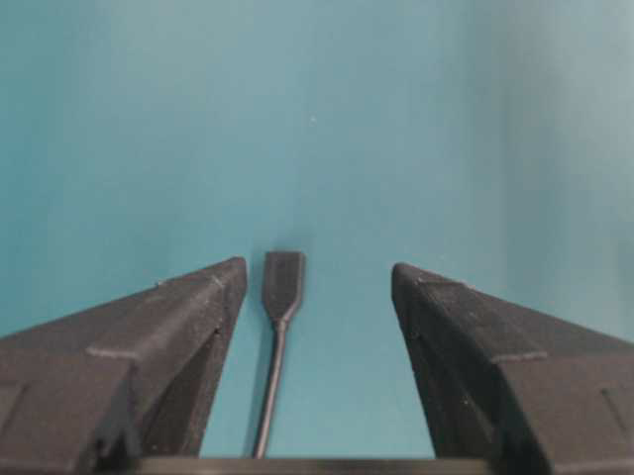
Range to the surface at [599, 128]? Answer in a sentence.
Measured from the camera, the surface at [599, 128] is 30.2 centimeters away.

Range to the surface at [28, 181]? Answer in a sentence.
Measured from the camera, the surface at [28, 181] is 29.1 centimeters away.

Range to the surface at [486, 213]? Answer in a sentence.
Measured from the camera, the surface at [486, 213] is 29.0 centimeters away.

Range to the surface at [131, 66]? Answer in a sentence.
Measured from the camera, the surface at [131, 66] is 30.7 centimeters away.

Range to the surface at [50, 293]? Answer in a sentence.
Measured from the camera, the surface at [50, 293] is 27.7 centimeters away.

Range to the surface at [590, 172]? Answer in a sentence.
Measured from the camera, the surface at [590, 172] is 29.6 centimeters away.

